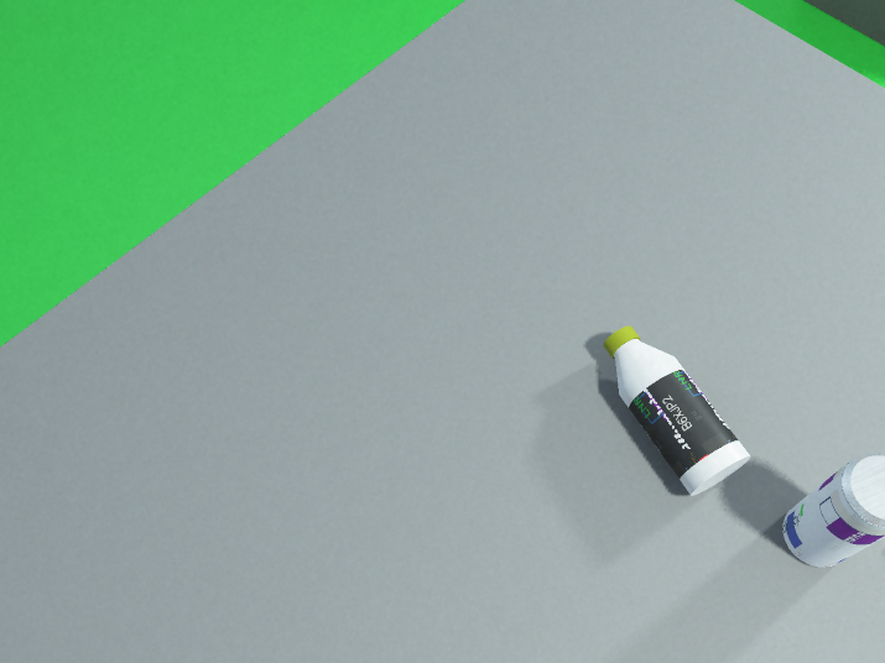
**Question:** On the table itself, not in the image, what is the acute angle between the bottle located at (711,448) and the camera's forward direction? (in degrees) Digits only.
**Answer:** 25

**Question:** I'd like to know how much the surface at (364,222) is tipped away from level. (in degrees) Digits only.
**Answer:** 0

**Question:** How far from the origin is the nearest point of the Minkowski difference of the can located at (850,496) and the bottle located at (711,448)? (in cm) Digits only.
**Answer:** 4.9

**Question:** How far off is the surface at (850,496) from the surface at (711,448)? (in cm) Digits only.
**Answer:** 11.8

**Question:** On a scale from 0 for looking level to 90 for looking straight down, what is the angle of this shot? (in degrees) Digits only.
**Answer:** 63

